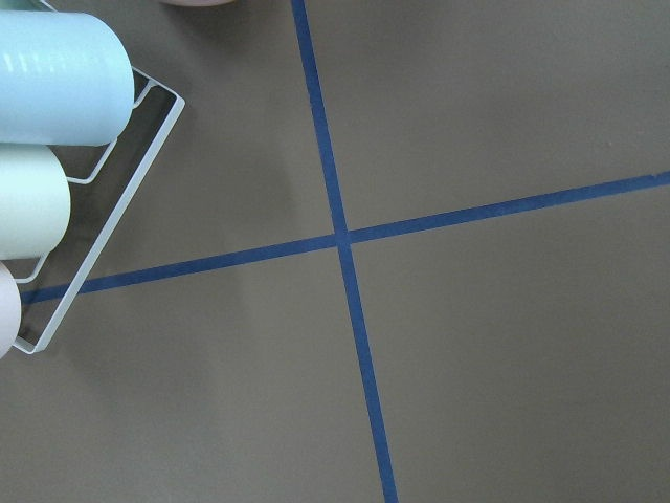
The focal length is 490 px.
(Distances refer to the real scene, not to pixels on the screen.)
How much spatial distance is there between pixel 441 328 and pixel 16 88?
299mm

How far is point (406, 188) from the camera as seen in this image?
0.36m

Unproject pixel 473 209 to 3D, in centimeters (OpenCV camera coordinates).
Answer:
(10.2, -3.3, 36.0)

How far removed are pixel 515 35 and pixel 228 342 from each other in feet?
1.02

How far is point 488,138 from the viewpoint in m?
0.36

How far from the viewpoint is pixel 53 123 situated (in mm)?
257

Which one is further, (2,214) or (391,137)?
(391,137)

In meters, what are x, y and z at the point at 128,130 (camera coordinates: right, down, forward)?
(-0.155, -0.093, 0.364)

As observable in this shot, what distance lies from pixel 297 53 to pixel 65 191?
190 mm

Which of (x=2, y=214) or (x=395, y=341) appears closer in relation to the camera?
(x=2, y=214)

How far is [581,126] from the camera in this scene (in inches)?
14.05

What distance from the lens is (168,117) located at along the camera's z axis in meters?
0.36

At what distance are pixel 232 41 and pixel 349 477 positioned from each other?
1.111 feet

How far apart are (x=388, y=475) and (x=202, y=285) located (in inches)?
7.86

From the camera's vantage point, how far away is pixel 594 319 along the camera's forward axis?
358 millimetres

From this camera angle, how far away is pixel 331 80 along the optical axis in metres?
0.36

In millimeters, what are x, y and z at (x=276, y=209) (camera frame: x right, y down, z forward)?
(-44, -34, 366)

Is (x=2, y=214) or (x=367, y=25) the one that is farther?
(x=367, y=25)

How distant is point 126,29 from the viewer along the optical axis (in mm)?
369

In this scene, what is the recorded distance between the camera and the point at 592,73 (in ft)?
1.17

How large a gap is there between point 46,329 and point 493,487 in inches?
13.91
